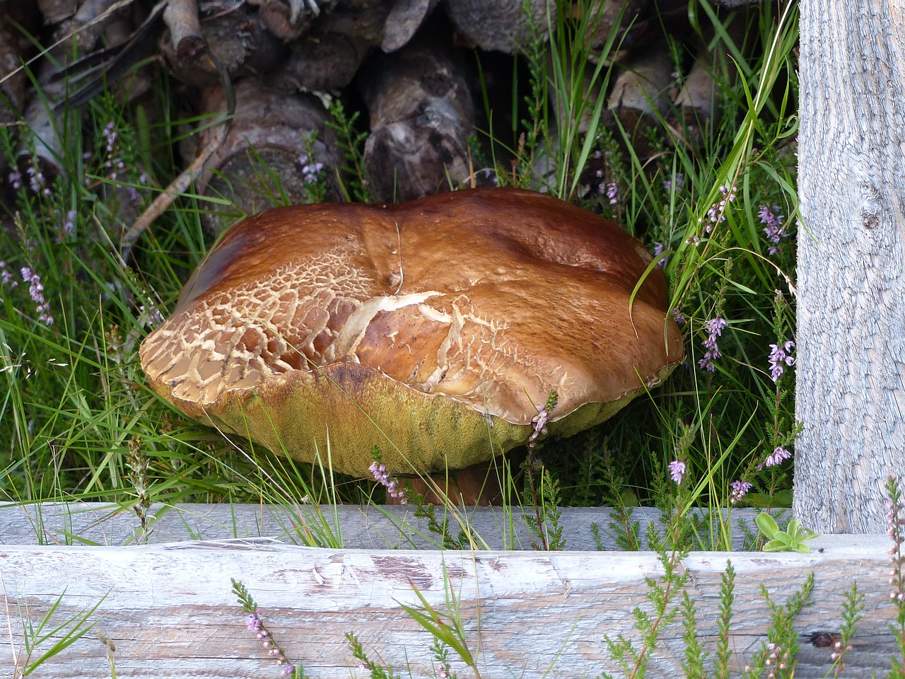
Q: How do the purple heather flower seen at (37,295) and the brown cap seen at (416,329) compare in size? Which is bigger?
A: the brown cap
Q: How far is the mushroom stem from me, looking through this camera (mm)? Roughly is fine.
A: 521 millimeters
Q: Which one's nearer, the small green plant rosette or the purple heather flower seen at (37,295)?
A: the small green plant rosette
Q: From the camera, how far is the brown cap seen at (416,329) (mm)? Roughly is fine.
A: 464 millimeters
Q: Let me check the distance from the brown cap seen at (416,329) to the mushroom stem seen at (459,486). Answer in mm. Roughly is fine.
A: 92 millimeters
